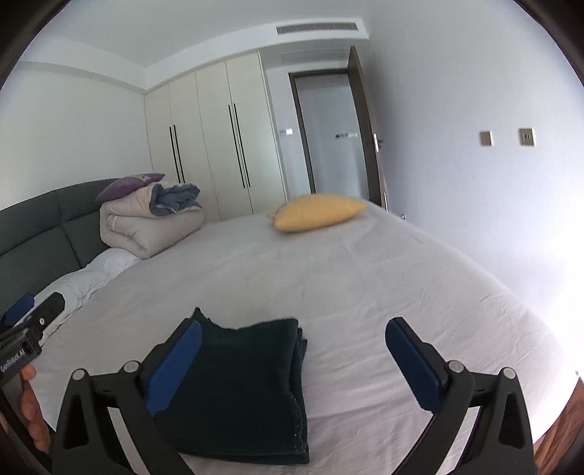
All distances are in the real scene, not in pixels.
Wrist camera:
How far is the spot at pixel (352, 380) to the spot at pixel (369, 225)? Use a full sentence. The distance from the spot at pixel (352, 380) to the spot at pixel (369, 225) is 73.1 centimeters.
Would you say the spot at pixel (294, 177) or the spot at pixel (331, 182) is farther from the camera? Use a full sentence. Between the spot at pixel (294, 177) and the spot at pixel (331, 182), the one lying at greater depth is the spot at pixel (331, 182).
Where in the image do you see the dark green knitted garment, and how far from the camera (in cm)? (244, 387), 24.4 centimeters
